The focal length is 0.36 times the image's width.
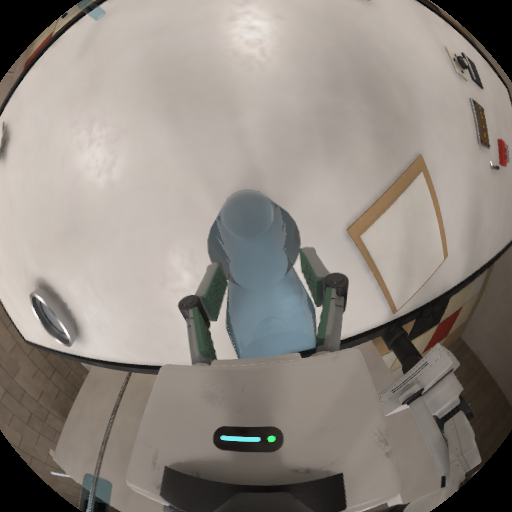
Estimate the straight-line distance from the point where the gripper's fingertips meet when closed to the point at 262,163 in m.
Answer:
0.20

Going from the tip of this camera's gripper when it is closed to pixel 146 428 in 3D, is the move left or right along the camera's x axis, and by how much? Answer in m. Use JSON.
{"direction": "left", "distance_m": 0.040}

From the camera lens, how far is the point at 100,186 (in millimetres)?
265

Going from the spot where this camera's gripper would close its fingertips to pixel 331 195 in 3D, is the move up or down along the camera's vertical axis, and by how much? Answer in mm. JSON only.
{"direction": "up", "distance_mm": 123}

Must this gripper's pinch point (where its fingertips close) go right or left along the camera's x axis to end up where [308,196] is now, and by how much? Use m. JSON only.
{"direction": "right", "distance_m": 0.086}

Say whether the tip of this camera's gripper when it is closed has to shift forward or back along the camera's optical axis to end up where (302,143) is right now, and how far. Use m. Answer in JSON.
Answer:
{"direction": "forward", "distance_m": 0.108}

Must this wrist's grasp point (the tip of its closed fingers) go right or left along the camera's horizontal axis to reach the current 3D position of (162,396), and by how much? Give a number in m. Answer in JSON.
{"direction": "left", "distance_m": 0.037}

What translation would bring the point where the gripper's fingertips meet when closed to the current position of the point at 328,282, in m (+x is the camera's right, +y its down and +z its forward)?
(0.039, 0.002, -0.051)

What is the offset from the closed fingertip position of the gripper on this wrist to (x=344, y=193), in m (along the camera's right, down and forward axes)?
(0.158, -0.129, 0.146)

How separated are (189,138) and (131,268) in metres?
0.29

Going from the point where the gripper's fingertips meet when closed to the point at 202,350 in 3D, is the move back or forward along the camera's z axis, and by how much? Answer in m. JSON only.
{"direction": "back", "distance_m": 0.077}

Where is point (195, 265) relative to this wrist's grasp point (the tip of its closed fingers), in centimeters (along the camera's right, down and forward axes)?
(-12.2, 0.4, 19.0)

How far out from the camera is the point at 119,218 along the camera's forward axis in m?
0.30

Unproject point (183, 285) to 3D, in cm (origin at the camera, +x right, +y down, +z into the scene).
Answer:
(-15.1, 6.1, 36.5)

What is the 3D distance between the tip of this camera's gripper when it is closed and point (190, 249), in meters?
0.22

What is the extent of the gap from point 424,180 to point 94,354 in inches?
48.36

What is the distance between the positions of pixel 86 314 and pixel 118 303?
0.639ft

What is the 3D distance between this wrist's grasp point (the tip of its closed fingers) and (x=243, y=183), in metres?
0.19

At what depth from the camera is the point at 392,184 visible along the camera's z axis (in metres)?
0.29

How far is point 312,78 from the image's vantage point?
0.21m
